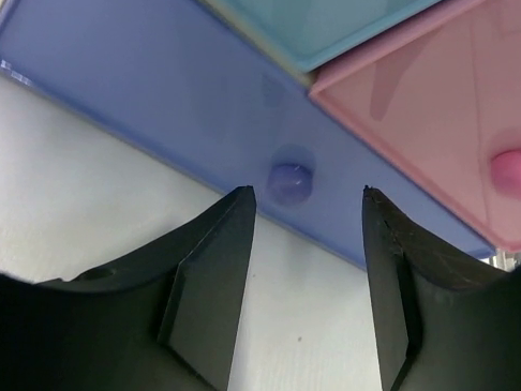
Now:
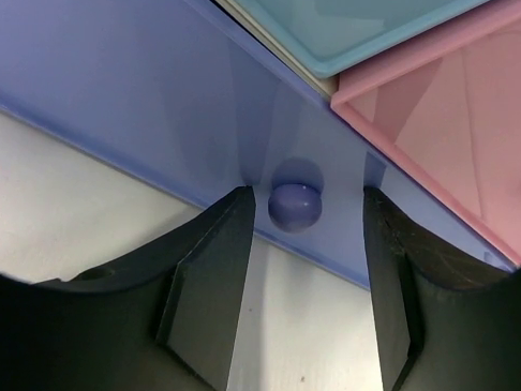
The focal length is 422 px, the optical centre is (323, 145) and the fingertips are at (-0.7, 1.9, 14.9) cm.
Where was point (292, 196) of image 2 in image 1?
[287, 176]
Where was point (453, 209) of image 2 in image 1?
[429, 191]
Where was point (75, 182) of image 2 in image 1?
[108, 163]
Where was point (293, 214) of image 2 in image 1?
[287, 191]
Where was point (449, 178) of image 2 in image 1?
[420, 159]
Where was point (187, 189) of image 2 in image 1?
[201, 169]
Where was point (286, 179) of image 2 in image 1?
[284, 161]
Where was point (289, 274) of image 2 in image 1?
[288, 247]
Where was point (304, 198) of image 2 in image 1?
[297, 178]
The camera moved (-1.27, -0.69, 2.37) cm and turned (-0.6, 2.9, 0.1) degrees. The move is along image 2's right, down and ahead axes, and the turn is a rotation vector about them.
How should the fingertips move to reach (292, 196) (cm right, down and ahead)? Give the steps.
Same point in image 1: (287, 176)
Lens distortion: small
Without the rotation = (287, 176) rotated by (0.6, -2.9, -0.1) degrees = (265, 172)
Parallax in x = 265 - 292 = -27 px
Pixels from centre = 265 - 323 = -58 px
Depth = (focal length * move right - pixels from centre * move ahead) / parallax = (422 * (-1.27) - (-58) * 2.37) / (-27) = (-535.94 - (-137.46)) / (-27) = -398.48 / (-27) = 14.8 cm
Right of the camera = (x - centre x) * depth / focal length = (292 - 323) * 14.8 / 422 = -1.1 cm
Down from the camera = (y - centre y) * depth / focal length = (196 - 145) * 14.8 / 422 = 1.8 cm
From the fingertips = (right, down, depth) - fingertips = (-1.1, 1.8, 14.8) - (-0.7, 1.9, 14.9) = (-0.4, -0.1, -0.1) cm
Would closing now pinch that exact spot? yes
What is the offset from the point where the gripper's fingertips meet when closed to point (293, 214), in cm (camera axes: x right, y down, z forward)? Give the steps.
Same point in image 1: (287, 191)
Lens distortion: small
Without the rotation = (287, 191) rotated by (0.6, -2.9, -0.1) degrees = (266, 187)
Parallax in x = 266 - 293 = -27 px
Pixels from centre = 266 - 323 = -57 px
Depth = (focal length * move right - pixels from centre * move ahead) / parallax = (422 * (-1.27) - (-57) * 2.37) / (-27) = (-535.94 - (-135.09)) / (-27) = -400.85 / (-27) = 14.8 cm
Right of the camera = (x - centre x) * depth / focal length = (293 - 323) * 14.8 / 422 = -1.1 cm
Down from the camera = (y - centre y) * depth / focal length = (214 - 145) * 14.8 / 422 = 2.4 cm
From the fingertips = (right, down, depth) - fingertips = (-1.1, 2.4, 14.8) - (-0.7, 1.9, 14.9) = (-0.4, 0.5, -0.1) cm
Would closing now pinch that exact spot? yes
